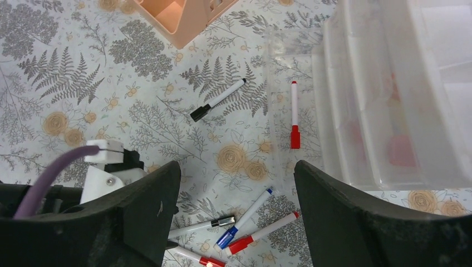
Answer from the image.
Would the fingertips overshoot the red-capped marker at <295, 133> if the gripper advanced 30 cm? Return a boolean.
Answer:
True
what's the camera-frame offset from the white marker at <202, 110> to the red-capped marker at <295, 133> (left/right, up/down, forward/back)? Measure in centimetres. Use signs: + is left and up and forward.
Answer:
(-13.9, -3.5, -2.1)
